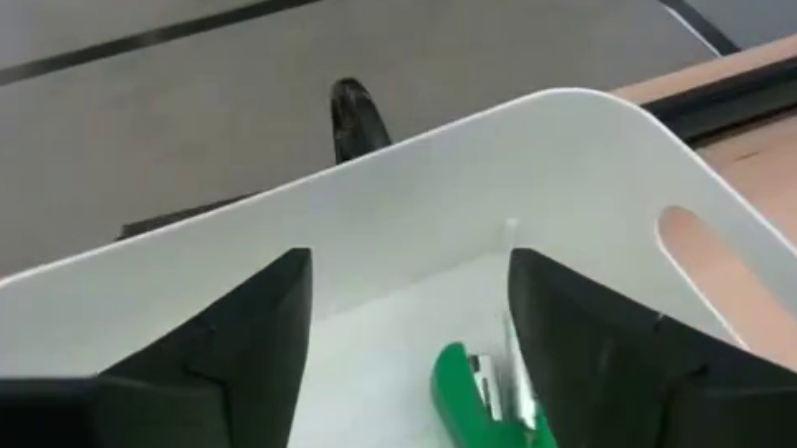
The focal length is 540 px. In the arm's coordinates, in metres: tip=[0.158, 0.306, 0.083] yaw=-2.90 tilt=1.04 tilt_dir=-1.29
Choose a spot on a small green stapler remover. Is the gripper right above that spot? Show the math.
Small green stapler remover: pixel (485, 404)
Where the gripper would land: (414, 400)
Offset right in the image ≈ 0.021 m
Offset up in the image ≈ -0.005 m
Image right, in the arm's axes = (cos(yaw), sin(yaw)) = (cos(-2.90), sin(-2.90)) = (-0.971, -0.239)
Image up, in the arm's axes = (-sin(yaw), cos(yaw)) = (0.239, -0.971)
Move = offset right · image right + offset up · image up = 0.021 · (-0.971, -0.239) + (-0.005) · (0.239, -0.971) = (-0.022, 0.000) m
Goal = tip + move = (0.158, 0.306) + (-0.022, 0.000) = (0.136, 0.306) m
Length of the move = √((-0.022)² + 0.000²) = 0.022 m
Lined up (within 0.02 m)? 0.022 ≥ 0.02, so no
